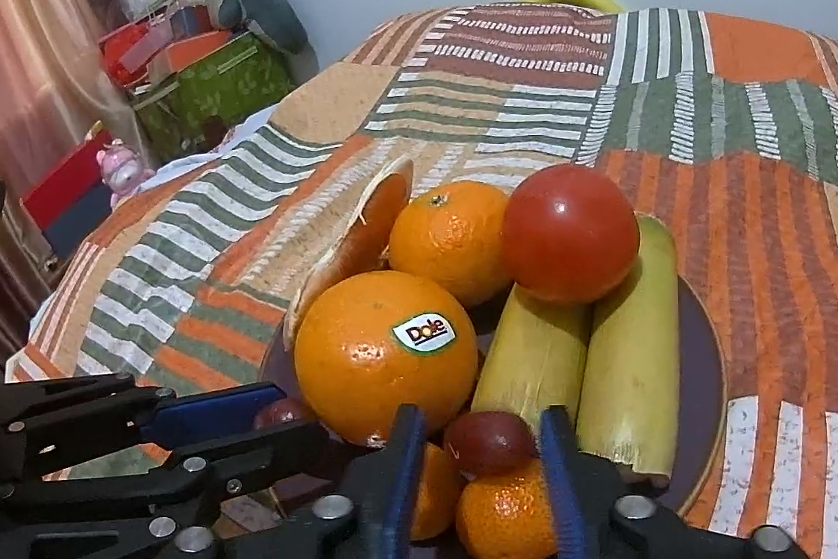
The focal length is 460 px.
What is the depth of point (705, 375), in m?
0.160
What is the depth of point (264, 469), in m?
0.118
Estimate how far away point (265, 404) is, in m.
0.156
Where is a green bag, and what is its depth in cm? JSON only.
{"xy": [208, 89], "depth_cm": 114.9}
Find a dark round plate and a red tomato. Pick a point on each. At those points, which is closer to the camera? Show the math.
Dark round plate: pixel (704, 352), depth ≈ 16.5 cm
Red tomato: pixel (570, 231), depth ≈ 14.3 cm
Depths: 14.3 < 16.5
Closer to the camera: red tomato
